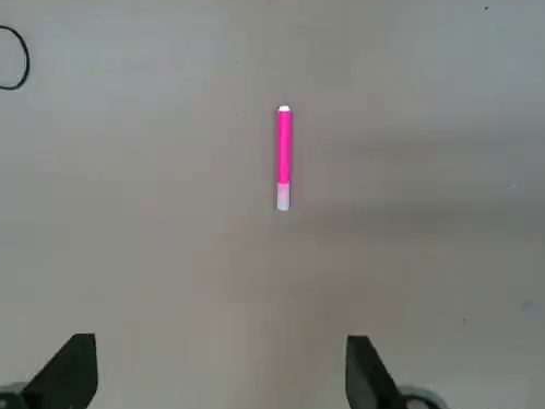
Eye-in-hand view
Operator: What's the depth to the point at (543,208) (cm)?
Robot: Approximately 57.7 centimetres.
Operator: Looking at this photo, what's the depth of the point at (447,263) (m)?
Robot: The camera is 0.594 metres from the point at (447,263).
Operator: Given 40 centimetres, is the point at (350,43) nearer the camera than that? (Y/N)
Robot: N
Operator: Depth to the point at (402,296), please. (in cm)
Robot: 60.5 centimetres.
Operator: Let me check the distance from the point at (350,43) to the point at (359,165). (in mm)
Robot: ~151 millimetres
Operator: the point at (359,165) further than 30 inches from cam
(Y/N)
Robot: N
